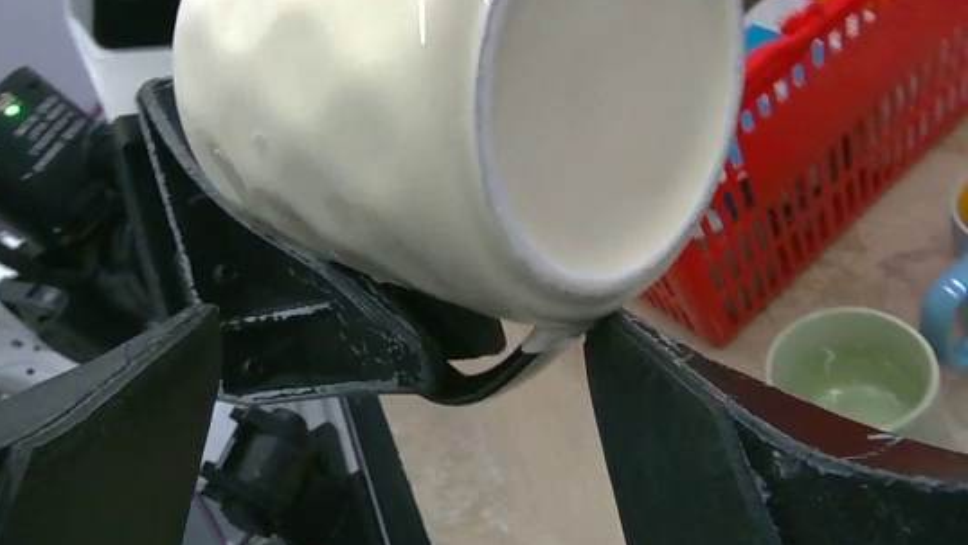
Query: If the handle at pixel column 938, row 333 were slid straight toward the white ceramic mug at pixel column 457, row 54, would it move right or left across the image?
A: left
B: right
Result: A
Query: If the box drawn around the white ceramic mug is expanded until it covers the handle too, which vertical edge of the box stays where it was, the right or left one?
A: right
B: left
Result: B
Query: If the camera may only move in a straight line, which of the handle or the white ceramic mug is the shorter trip to bump?
A: the handle
B: the white ceramic mug
Result: B
